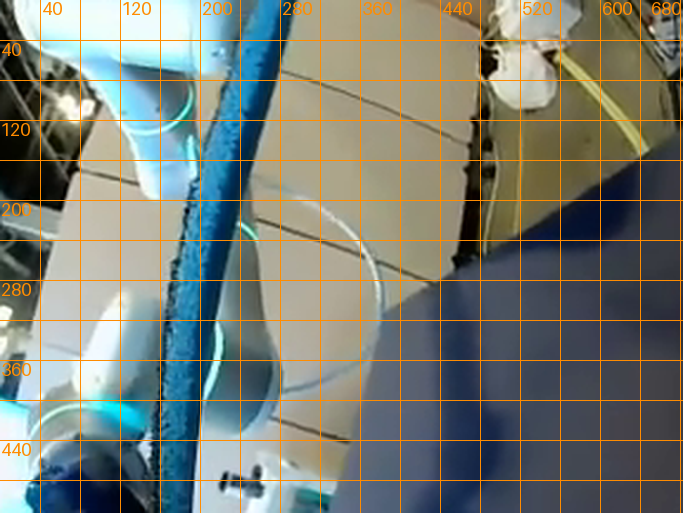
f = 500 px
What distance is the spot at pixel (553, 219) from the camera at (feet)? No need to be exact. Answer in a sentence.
Measured from the camera, the spot at pixel (553, 219) is 2 ft away.

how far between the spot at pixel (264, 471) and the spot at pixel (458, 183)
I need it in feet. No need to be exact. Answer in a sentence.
Measured in 3D, the distance from the spot at pixel (264, 471) to the spot at pixel (458, 183) is 6 ft.

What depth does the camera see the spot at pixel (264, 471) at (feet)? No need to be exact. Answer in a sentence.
In this image, the depth of the spot at pixel (264, 471) is roughly 6 ft.

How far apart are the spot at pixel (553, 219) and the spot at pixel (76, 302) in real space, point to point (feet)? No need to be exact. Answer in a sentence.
From the spot at pixel (553, 219) to the spot at pixel (76, 302) it is 6 ft.

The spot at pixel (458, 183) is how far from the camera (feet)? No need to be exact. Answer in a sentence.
The range from the camera to the spot at pixel (458, 183) is 8 ft.

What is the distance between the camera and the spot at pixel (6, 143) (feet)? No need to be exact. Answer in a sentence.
The distance from the camera to the spot at pixel (6, 143) comes out to 18 ft.

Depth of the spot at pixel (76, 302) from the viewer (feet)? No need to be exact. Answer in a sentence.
The distance from the camera to the spot at pixel (76, 302) comes out to 6 ft.

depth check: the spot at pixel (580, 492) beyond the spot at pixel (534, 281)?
no

